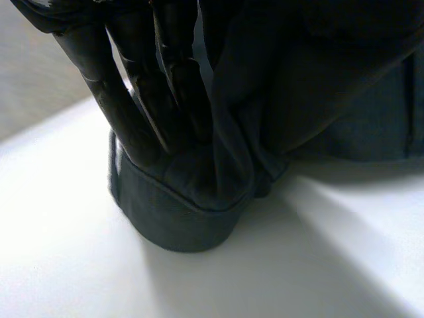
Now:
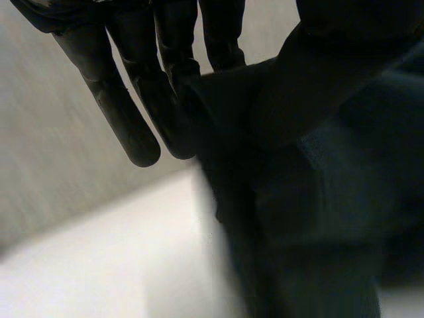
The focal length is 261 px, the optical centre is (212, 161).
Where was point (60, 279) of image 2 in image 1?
[40, 167]
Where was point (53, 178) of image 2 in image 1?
[13, 64]
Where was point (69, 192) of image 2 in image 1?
[38, 82]
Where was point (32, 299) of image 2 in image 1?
[11, 186]
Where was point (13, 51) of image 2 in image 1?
out of view
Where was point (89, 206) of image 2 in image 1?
[65, 100]
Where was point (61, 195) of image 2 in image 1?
[29, 87]
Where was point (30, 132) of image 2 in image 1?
out of view
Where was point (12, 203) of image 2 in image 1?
out of view
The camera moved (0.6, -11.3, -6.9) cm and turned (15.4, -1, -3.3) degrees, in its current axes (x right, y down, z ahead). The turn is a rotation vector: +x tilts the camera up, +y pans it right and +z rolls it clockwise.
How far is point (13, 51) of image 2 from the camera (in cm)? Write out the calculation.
Match in image 1: out of view, so can't triangulate
Depth by eye: about 55.3 cm
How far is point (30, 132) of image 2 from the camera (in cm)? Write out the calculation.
Match in image 1: out of view, so can't triangulate
Depth by eye: about 59.5 cm
